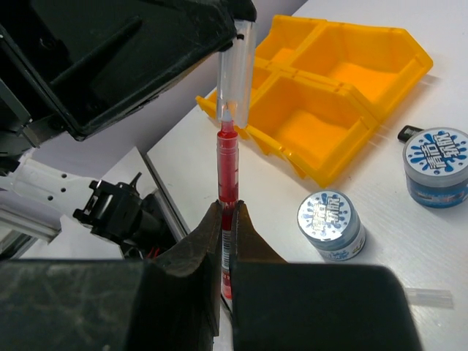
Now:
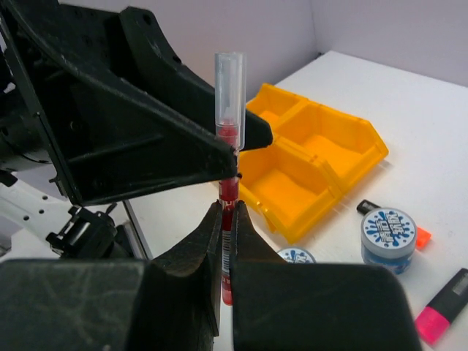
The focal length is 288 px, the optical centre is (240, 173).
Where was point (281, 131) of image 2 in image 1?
[298, 64]
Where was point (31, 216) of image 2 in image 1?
[55, 195]
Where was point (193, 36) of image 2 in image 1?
out of view
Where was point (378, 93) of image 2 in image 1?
out of view
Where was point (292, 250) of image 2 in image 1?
[324, 193]
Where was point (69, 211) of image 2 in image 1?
[90, 186]
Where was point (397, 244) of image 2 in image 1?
[451, 169]
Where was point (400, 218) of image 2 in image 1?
[453, 137]
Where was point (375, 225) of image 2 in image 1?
[421, 151]
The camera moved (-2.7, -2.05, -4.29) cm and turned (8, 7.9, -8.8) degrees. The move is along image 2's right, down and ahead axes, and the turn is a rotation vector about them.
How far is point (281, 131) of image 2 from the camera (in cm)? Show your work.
In image 1: (298, 64)
Lens distortion: small
Corrected for the turn = (298, 64) rotated by (-8, -7.9, 8.8) degrees = (268, 116)
Shift in y = 116 − 131 = -15 px
Pixels from centre = 116 − 173 = -57 px
Depth = (focal length × move down − pixels from centre × move ahead) / shift = (288 × (-2.05) − (-57) × (-4.29)) / (-15) = (-590.4 − 244.53) / (-15) = -834.93 / (-15) = 55.7 cm
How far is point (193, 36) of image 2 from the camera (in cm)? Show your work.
In image 1: out of view, so can't triangulate
Depth by eye ≈ 67.2 cm
